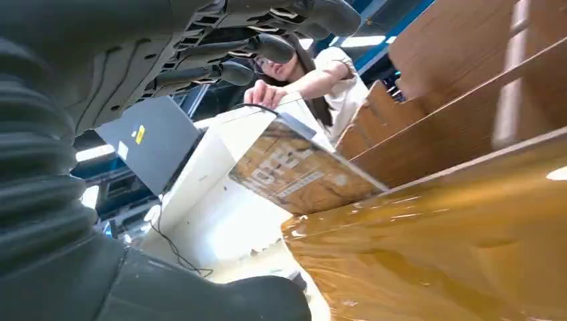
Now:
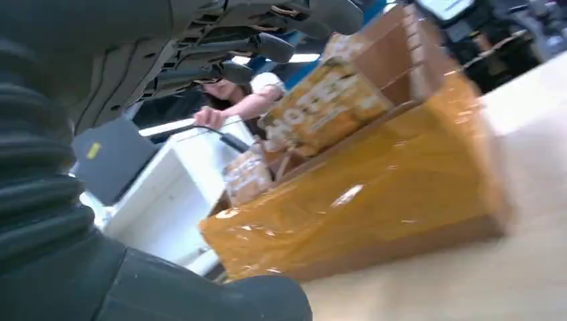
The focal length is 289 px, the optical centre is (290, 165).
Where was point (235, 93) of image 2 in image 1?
[294, 73]
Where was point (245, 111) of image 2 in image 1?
[306, 88]
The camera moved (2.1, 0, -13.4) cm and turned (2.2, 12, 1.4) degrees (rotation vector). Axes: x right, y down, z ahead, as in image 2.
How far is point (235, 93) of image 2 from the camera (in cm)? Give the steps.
Same point in image 1: (294, 73)
Lens distortion: small
Without the rotation = (294, 73) rotated by (-2.2, -12, -1.4) degrees = (231, 84)
Parallax in y = 84 - 93 = -9 px, too small to triangulate
Depth by eye ≈ 104.2 cm
